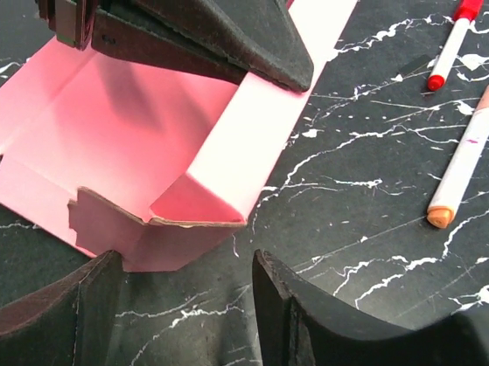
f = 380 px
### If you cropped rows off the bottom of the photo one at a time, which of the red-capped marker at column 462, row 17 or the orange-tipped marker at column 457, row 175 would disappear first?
The orange-tipped marker

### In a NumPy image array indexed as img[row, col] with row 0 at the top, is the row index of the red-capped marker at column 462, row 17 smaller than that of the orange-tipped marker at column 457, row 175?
Yes

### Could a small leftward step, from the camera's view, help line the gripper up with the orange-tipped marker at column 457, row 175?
No

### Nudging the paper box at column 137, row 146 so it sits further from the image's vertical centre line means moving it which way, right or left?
Left

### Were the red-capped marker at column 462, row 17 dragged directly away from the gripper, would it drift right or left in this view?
Right

